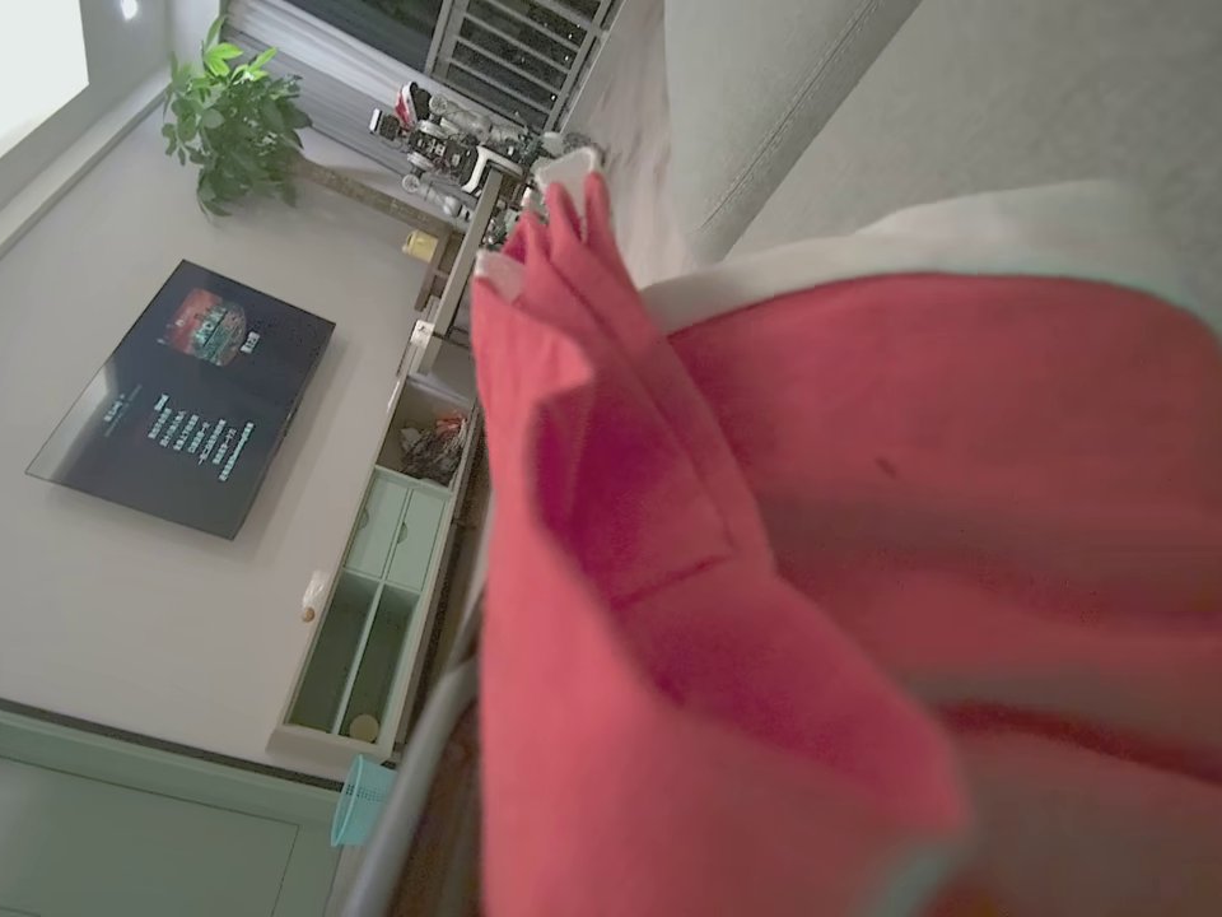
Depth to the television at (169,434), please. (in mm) 2502 mm
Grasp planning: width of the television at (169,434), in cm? 75 cm
